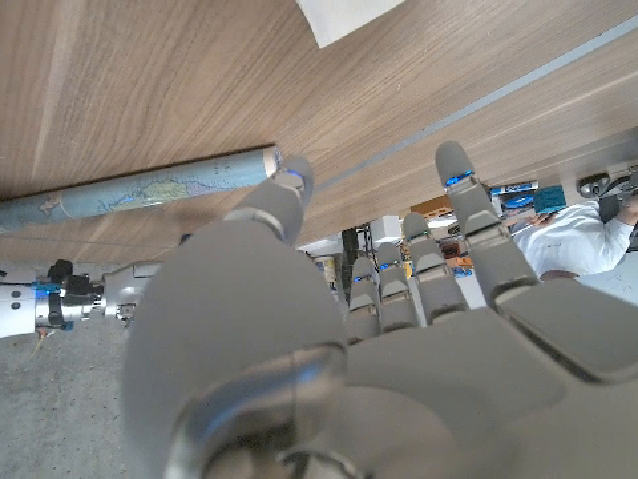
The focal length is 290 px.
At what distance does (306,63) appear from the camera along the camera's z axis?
0.880ft

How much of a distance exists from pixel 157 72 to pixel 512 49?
1.047 feet

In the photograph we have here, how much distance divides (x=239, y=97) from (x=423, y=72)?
0.593 ft

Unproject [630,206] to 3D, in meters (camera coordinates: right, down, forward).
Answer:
(1.215, -0.114, 1.160)

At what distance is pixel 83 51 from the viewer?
0.232 meters

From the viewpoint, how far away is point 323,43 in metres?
0.242

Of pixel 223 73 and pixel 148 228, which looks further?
pixel 148 228

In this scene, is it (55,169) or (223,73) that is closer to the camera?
(223,73)

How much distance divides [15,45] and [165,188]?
0.184 meters

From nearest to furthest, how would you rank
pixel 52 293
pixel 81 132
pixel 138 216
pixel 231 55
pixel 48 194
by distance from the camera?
pixel 231 55 → pixel 81 132 → pixel 52 293 → pixel 48 194 → pixel 138 216

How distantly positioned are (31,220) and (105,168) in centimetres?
15.8

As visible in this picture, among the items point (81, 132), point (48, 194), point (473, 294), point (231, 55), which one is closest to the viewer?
point (231, 55)

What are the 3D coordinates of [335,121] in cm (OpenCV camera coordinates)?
(2.0, -12.6, 35.1)

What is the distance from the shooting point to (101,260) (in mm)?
834

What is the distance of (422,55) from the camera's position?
0.275m

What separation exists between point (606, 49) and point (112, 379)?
45.42 inches

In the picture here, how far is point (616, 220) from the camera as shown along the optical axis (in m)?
1.274

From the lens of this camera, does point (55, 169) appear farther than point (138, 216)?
No

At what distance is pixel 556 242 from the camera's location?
1.381 metres

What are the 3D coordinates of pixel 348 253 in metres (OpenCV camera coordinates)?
(0.092, 0.042, 0.908)

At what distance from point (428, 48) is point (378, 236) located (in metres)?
0.665

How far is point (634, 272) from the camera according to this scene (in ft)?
4.791

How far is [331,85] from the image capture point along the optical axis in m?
0.297
